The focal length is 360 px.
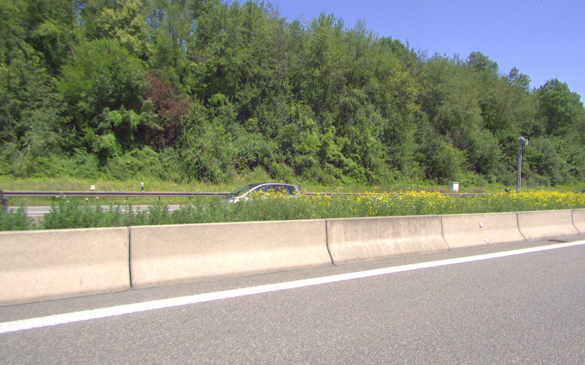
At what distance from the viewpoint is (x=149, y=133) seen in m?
34.8

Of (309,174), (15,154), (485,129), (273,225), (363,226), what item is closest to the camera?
(273,225)

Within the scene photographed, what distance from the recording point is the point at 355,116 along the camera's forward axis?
48.9 meters

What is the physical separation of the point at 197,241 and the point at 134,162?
2748 centimetres

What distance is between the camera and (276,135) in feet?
142

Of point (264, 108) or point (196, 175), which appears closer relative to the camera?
point (196, 175)

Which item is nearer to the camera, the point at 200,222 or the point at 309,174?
the point at 200,222

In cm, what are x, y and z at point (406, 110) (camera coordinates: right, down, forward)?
(1890, -1155, 6093)

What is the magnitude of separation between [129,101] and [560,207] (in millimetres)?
31358

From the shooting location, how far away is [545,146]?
72.0 meters

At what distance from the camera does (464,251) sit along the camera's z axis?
8505mm

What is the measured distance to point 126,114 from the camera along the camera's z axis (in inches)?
1179

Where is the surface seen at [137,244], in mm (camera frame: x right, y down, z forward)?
(-2202, 847, 5003)

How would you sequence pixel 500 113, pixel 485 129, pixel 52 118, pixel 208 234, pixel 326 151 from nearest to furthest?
pixel 208 234
pixel 52 118
pixel 326 151
pixel 485 129
pixel 500 113

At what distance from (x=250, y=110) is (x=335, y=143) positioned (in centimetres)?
1221

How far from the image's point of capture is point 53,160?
2735 cm

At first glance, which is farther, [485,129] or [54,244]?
[485,129]

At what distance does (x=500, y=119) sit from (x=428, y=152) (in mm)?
28866

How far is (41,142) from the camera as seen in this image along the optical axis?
27873 mm

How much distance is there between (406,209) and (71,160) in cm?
2820

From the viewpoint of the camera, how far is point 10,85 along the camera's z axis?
2795cm

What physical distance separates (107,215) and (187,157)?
87.1 feet

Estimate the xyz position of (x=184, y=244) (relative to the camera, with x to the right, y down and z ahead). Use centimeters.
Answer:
(-164, 91, 538)
